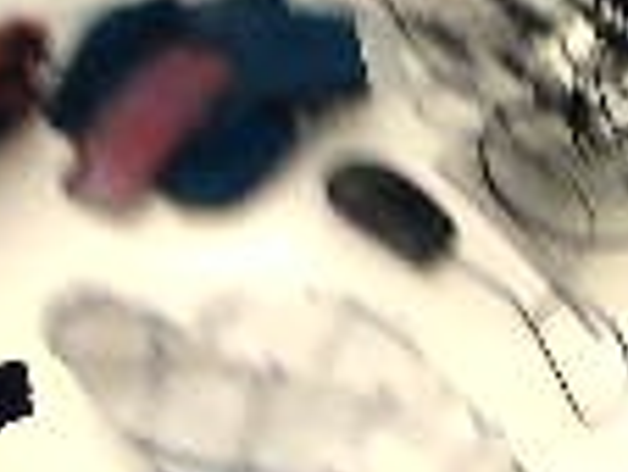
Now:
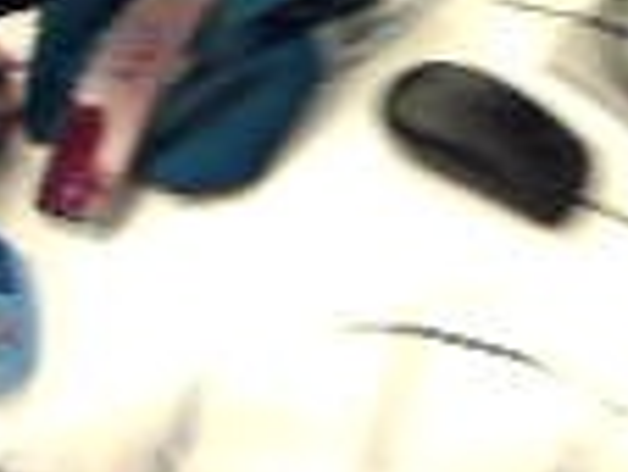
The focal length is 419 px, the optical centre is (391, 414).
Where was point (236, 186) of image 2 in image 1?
[218, 208]
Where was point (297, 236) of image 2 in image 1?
[257, 249]
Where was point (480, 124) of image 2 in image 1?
[384, 201]
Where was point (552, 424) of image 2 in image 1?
[408, 383]
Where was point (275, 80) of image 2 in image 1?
[256, 139]
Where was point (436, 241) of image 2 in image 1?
[345, 268]
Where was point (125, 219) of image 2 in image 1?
[136, 216]
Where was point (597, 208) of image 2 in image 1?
[452, 259]
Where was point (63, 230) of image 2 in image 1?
[77, 209]
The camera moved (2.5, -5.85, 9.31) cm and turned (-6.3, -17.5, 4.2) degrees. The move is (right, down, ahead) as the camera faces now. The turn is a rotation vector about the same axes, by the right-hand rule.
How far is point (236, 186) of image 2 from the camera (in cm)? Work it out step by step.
Match in image 1: (218, 208)
Lens distortion: too large to triangulate
Depth by eye: about 17.8 cm
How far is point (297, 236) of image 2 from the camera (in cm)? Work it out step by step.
Match in image 1: (257, 249)
Lens distortion: too large to triangulate
Depth by eye: about 18.3 cm
